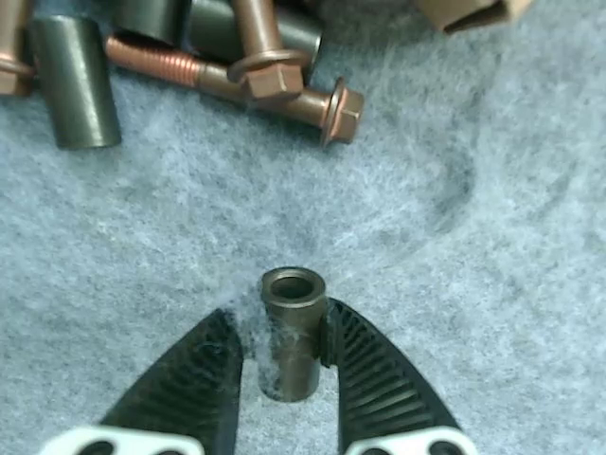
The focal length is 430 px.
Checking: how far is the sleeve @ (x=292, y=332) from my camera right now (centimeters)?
10.6 centimeters
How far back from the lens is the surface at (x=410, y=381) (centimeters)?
9.2 centimeters
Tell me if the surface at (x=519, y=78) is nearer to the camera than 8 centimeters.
no
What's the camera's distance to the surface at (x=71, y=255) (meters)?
0.143 meters
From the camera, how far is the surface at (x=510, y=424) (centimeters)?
16.0 centimeters
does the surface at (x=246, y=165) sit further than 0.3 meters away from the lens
no
